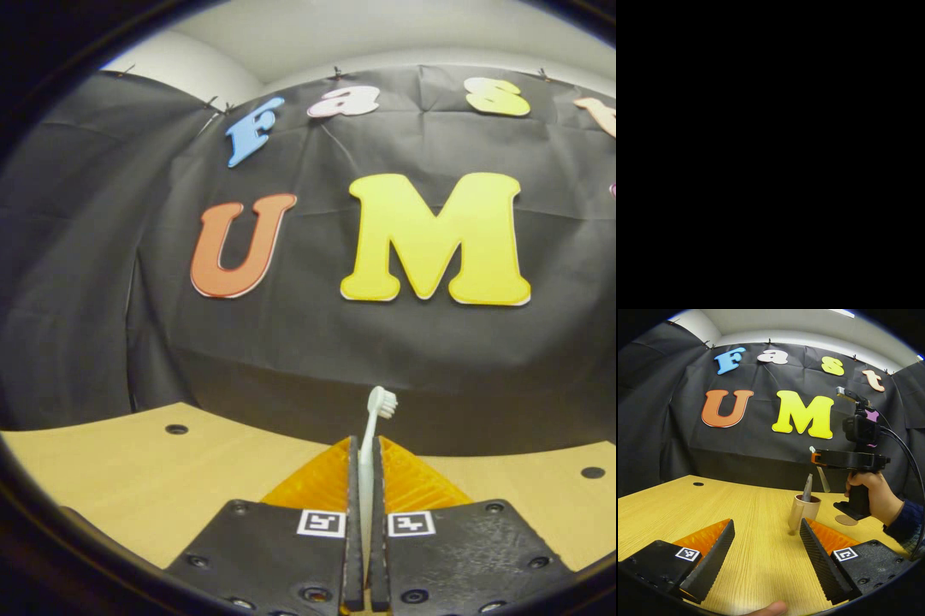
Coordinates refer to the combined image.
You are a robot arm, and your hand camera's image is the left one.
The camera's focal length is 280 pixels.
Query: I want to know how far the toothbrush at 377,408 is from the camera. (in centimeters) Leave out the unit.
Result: 16.2
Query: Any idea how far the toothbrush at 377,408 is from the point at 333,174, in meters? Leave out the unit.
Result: 0.622
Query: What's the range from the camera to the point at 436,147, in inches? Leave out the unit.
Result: 19.2
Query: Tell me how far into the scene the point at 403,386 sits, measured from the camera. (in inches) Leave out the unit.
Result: 17.8
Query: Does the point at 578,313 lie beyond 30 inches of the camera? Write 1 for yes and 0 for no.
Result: 0
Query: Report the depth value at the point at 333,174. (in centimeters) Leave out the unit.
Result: 59.9
